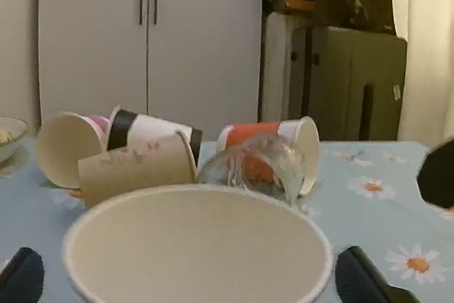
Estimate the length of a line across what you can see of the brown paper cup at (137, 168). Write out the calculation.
Actual size ~ 8.6 cm
Edges: (80, 182), (192, 155)
Size in pixels = sqrt((192 - 80)**2 + (182 - 155)**2) = 115 px
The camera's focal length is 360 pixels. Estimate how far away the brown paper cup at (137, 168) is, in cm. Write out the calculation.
Depth = focal length * actual size / size in pixels = 360 * 8.6 / 115 = 26.9 cm
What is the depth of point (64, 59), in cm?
151.1
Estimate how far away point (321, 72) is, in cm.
113.5
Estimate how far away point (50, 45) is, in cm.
148.8
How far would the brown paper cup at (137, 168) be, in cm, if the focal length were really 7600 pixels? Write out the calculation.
Depth = focal length * actual size / size in pixels = 7600 * 8.6 / 115 = 568.3 cm
